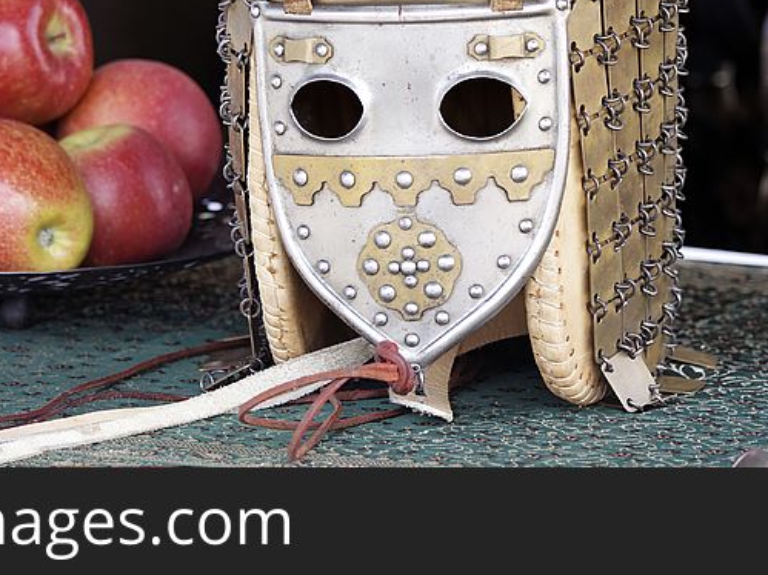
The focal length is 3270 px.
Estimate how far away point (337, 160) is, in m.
1.335
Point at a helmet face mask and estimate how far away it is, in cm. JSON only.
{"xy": [413, 157], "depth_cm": 132.5}
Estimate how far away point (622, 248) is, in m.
1.370
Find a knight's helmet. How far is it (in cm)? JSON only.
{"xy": [459, 83], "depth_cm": 140.0}
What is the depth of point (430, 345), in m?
1.351
